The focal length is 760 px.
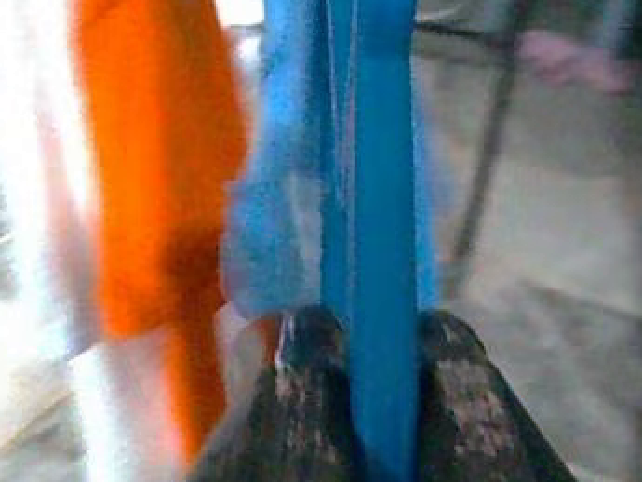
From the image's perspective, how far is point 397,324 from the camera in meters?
0.073

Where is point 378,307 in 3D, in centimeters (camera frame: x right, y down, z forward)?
(0.6, 0.7, 7.3)

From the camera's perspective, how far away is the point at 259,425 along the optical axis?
0.214ft

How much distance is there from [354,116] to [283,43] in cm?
7.6

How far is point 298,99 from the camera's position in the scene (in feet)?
0.488

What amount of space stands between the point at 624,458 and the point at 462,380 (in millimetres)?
990

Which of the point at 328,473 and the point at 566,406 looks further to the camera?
the point at 566,406

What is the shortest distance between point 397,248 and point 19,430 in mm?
974

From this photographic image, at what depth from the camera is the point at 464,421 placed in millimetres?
66

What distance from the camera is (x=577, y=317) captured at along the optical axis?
1140 millimetres

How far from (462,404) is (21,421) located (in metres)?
0.987

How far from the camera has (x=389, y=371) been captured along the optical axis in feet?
0.233

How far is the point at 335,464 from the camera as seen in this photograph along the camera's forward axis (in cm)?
6.4

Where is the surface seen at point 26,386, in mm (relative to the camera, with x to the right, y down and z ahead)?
(-393, 194, 988)

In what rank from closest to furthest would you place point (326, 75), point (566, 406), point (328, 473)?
point (328, 473)
point (326, 75)
point (566, 406)

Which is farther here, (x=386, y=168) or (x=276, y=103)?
(x=276, y=103)

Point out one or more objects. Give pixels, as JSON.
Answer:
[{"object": "blue hanger", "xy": [380, 151]}]

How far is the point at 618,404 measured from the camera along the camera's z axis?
40.13 inches
